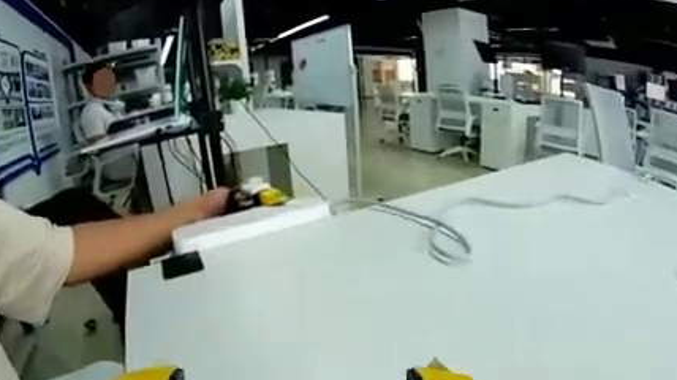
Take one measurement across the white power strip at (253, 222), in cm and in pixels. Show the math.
True size ≈ 22.8 cm
Endpoints: (174, 243), (327, 203)
Size in the image = √((327 - 174)² + (243 - 203)²) = 158 px
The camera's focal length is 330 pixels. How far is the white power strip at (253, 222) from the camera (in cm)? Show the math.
Distance = focal length · true size / size in the image = 330 · 22.8 / 158 = 47.6 cm
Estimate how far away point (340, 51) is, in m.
2.13
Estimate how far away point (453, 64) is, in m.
5.18
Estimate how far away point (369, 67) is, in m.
5.29
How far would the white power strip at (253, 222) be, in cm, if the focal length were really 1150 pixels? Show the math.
Distance = focal length · true size / size in the image = 1150 · 22.8 / 158 = 165.9 cm
